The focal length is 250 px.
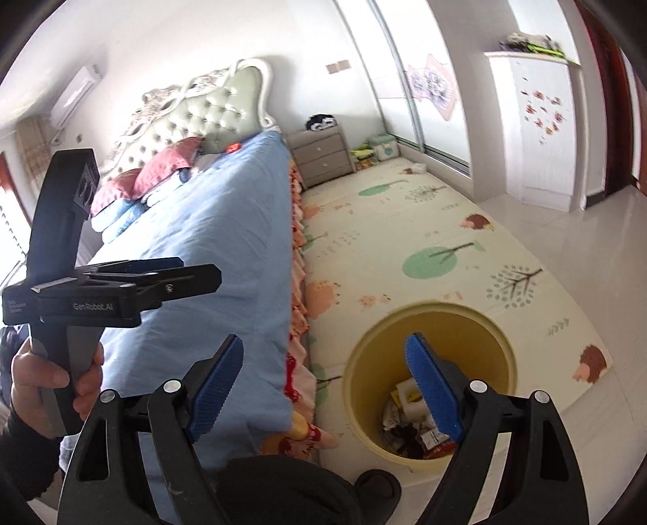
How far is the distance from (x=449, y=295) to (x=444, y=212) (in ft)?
1.681

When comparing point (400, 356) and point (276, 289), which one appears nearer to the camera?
point (400, 356)

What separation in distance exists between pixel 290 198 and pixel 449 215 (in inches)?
29.39

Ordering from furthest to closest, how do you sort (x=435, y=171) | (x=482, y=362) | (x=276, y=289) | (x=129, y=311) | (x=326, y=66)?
(x=326, y=66), (x=435, y=171), (x=276, y=289), (x=482, y=362), (x=129, y=311)

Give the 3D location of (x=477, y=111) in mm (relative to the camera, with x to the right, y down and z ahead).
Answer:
(683, -705, 760)

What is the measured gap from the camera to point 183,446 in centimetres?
4.5

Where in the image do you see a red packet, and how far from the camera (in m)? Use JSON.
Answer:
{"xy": [439, 446], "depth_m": 0.389}

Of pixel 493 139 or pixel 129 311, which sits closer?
pixel 129 311

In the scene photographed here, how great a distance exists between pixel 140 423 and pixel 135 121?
2.607 metres

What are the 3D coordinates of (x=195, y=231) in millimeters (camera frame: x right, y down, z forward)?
(-243, -78, 431)

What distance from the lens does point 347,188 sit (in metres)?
1.607

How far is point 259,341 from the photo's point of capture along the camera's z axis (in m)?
0.408

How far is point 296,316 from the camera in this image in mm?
675

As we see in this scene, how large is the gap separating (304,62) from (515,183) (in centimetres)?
178.6

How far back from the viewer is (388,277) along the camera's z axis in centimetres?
87.6

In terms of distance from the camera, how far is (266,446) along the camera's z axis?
0.299m

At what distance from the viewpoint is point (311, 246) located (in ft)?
3.962

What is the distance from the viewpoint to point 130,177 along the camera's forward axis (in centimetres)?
147.0
